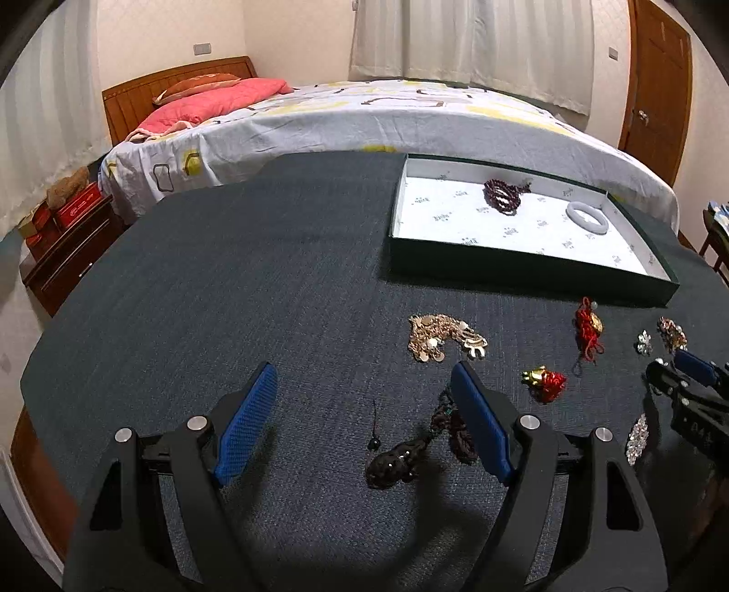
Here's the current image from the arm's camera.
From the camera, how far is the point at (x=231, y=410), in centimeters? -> The point at (x=231, y=410) sits about 7.5 centimeters away.
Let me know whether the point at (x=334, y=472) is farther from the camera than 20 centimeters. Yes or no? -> no
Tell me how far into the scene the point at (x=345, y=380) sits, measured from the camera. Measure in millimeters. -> About 161 millimeters from the camera.
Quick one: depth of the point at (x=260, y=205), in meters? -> Maybe 0.325 meters.
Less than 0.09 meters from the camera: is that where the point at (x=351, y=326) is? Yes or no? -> no
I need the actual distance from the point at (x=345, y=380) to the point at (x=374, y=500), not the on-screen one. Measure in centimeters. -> Best guess: 7.3 centimeters.
